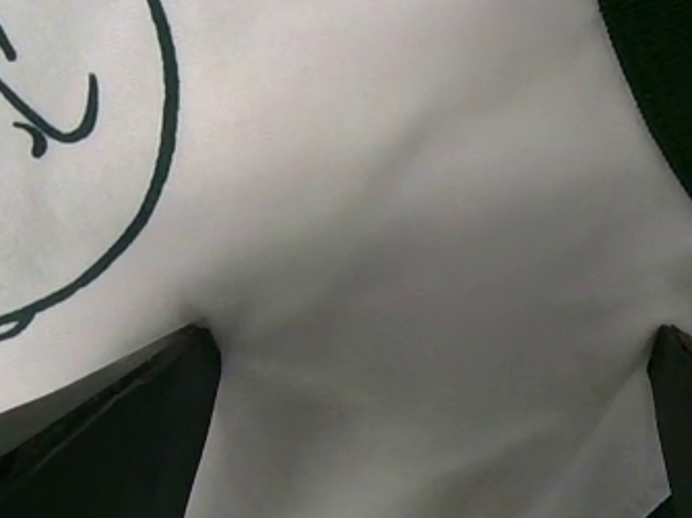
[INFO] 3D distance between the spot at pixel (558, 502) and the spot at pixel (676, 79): 8.3 centimetres.
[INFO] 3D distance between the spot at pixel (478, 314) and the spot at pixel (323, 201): 3.3 centimetres.
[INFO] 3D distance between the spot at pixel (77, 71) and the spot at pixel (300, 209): 4.1 centimetres.
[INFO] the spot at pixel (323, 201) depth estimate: 13.6 centimetres.
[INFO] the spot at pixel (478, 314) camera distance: 14.0 centimetres.
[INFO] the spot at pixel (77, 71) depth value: 13.5 centimetres.
